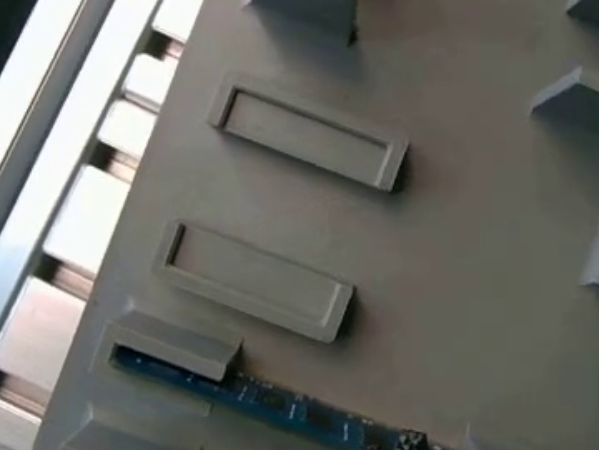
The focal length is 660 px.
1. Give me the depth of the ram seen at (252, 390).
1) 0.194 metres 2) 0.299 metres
1
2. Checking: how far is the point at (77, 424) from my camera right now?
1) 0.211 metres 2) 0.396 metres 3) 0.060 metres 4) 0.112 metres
1
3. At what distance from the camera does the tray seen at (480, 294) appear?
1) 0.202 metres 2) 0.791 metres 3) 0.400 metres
1
